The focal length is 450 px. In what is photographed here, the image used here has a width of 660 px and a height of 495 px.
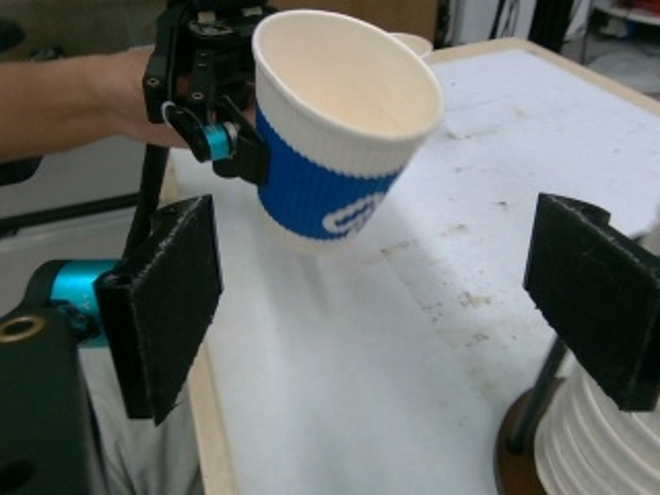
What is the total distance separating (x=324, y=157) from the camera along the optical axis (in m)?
0.172

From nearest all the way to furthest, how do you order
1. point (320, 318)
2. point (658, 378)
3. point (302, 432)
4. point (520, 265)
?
point (658, 378), point (302, 432), point (320, 318), point (520, 265)

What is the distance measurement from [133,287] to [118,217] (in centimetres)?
158.8

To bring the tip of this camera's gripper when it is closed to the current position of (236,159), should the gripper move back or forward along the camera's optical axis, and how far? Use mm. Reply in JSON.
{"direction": "forward", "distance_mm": 88}

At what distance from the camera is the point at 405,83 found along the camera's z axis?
0.194 metres

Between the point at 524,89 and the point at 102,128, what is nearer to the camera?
the point at 102,128

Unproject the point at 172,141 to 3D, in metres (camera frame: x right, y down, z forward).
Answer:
(-0.110, -0.074, 0.314)

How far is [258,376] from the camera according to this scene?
0.891ft

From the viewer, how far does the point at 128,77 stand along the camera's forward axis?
280 mm

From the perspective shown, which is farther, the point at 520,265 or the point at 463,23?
the point at 463,23

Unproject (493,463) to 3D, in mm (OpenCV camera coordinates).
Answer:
(83, 109, 225)

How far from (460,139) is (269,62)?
12.83 inches

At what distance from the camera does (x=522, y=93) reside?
53.6 centimetres

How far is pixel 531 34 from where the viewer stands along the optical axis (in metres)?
1.431

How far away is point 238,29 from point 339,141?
11.6cm

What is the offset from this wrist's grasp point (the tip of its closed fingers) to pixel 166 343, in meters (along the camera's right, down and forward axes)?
(-0.041, 0.011, -0.030)

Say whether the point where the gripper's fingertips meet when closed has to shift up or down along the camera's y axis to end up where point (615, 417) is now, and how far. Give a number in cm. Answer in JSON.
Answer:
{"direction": "down", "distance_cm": 5.1}

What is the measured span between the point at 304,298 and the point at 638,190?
1.007ft

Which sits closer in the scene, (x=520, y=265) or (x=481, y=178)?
(x=520, y=265)

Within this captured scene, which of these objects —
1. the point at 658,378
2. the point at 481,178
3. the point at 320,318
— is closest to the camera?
the point at 658,378

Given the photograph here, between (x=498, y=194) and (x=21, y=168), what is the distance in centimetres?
41.8

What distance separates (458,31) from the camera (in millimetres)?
2033

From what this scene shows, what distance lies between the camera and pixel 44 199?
5.412ft

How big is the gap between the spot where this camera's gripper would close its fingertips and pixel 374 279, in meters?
0.214

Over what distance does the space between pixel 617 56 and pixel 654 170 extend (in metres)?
2.470

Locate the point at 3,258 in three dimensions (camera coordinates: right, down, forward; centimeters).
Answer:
(-100.0, 3.5, 137.9)

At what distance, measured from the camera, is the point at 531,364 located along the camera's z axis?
265 mm
